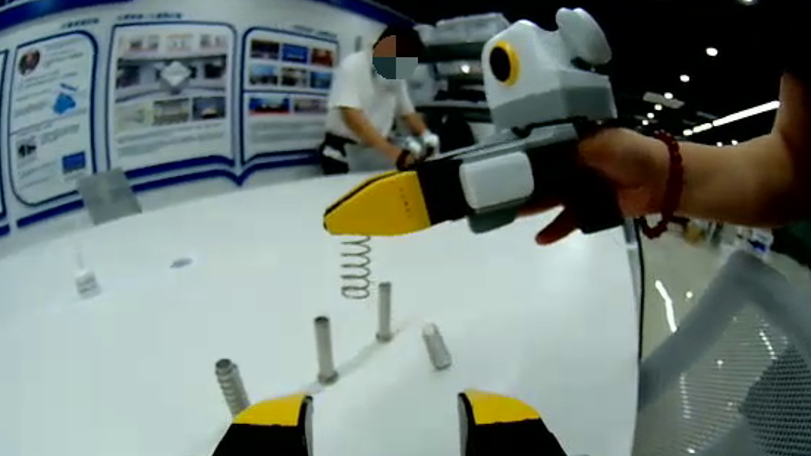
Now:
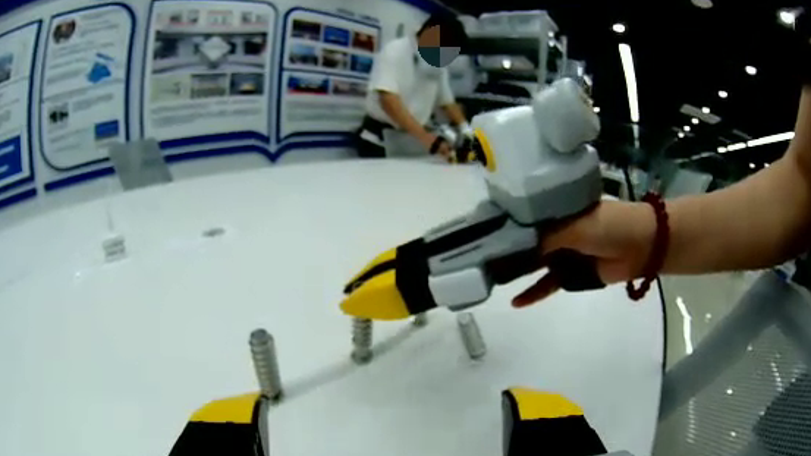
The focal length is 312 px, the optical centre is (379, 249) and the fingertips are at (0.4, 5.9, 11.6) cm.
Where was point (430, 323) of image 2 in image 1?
[394, 338]
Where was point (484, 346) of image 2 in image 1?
[449, 357]
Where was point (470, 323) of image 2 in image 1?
[434, 335]
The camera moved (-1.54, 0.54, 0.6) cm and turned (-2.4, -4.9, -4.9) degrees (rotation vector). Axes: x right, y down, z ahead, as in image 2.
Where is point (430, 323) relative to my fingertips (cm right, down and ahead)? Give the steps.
In image 1: (394, 338)
Lens distortion: small
Without the rotation = (394, 338) rotated by (2.4, 4.9, 4.9) degrees = (413, 327)
Parallax in x = 413 - 430 = -17 px
Pixels from centre = 413 - 379 = 34 px
Depth = (focal length · move right - pixels from centre · move ahead) / parallax = (312 · (-1.54) - 34 · 0.6) / (-17) = (-480.48 - 20.4) / (-17) = -500.88 / (-17) = 29.5 cm
Right of the camera ≈ 5.0 cm
Down from the camera ≈ 7.2 cm
From the fingertips = (right, down, depth) - fingertips = (5.0, 7.2, 29.5) - (0.4, 5.9, 11.6) = (4.6, 1.3, 17.9) cm
Is that point where the fingertips would close? no
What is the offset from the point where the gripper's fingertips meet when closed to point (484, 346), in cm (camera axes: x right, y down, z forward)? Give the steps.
In image 1: (449, 357)
Lens distortion: too large to triangulate
Estimated depth ≈ 24.8 cm
Right of the camera ≈ 9.0 cm
Down from the camera ≈ 8.3 cm
From the fingertips = (right, down, depth) - fingertips = (9.0, 8.3, 24.8) - (0.4, 5.9, 11.6) = (8.6, 2.4, 13.2) cm
Is that point where the fingertips would close? no
